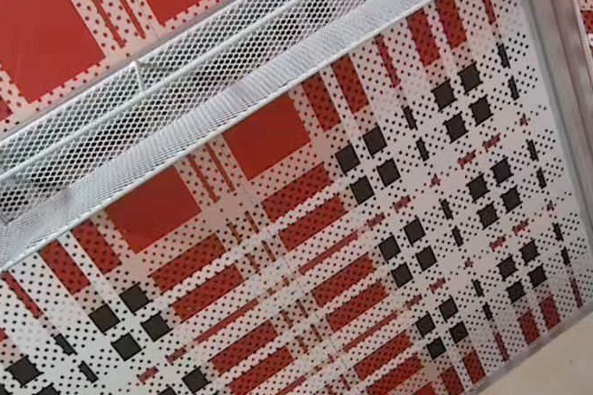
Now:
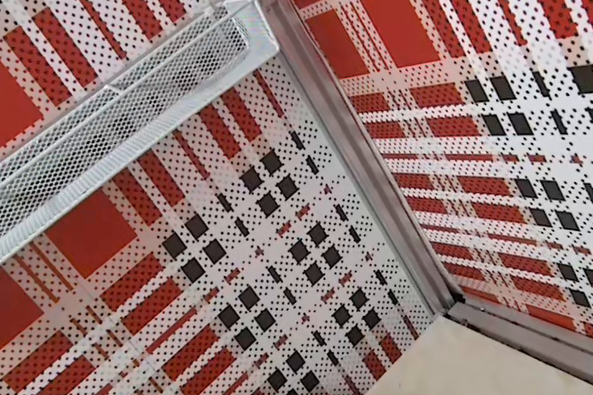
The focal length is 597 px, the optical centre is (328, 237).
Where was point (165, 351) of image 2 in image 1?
[317, 274]
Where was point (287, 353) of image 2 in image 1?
[441, 298]
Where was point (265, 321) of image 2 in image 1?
[426, 260]
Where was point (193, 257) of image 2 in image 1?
[365, 176]
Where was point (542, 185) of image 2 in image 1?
out of view
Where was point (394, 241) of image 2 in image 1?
[585, 193]
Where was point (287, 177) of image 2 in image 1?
[482, 99]
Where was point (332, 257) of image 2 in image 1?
[511, 200]
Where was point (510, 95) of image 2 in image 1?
out of view
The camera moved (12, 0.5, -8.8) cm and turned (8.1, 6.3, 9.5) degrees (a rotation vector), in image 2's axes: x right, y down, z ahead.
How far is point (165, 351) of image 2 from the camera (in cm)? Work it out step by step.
Match in image 1: (317, 274)
Lens distortion: small, but non-square pixels can throw off triangulation
Estimated depth ≈ 66.7 cm
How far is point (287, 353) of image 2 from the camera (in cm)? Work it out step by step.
Match in image 1: (441, 298)
Lens distortion: small, but non-square pixels can throw off triangulation
Estimated depth ≈ 73.9 cm
